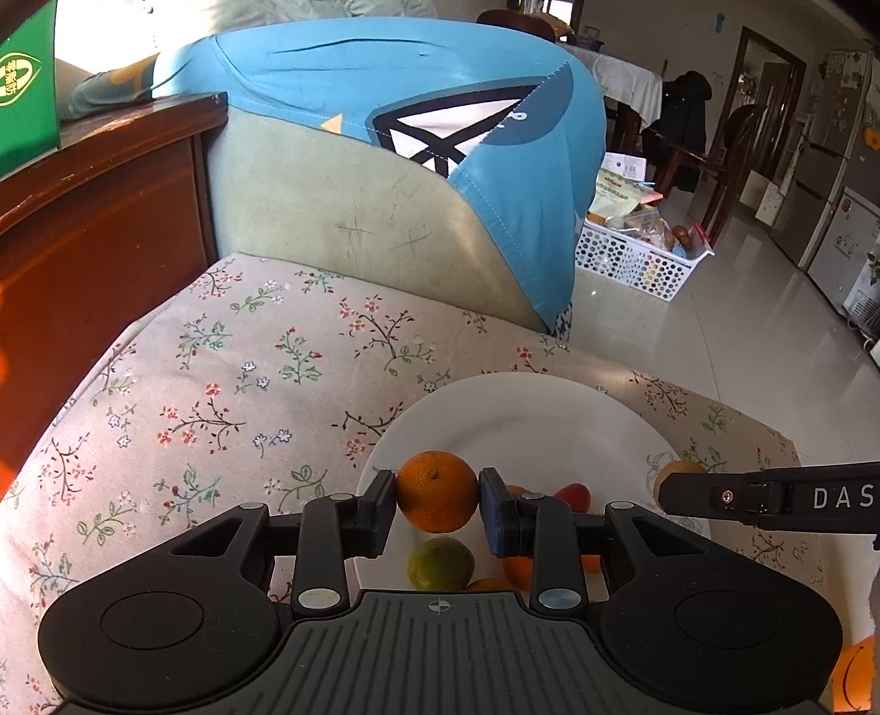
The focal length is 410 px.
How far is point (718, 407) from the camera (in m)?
0.297
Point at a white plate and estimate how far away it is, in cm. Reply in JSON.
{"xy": [548, 433], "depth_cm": 24.9}
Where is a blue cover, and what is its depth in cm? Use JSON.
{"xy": [527, 180], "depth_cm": 24.2}
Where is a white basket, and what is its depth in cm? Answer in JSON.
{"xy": [631, 262], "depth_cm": 106.9}
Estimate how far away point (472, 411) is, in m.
0.246
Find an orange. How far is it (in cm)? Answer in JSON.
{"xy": [438, 490], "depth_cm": 14.6}
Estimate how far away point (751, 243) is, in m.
2.048
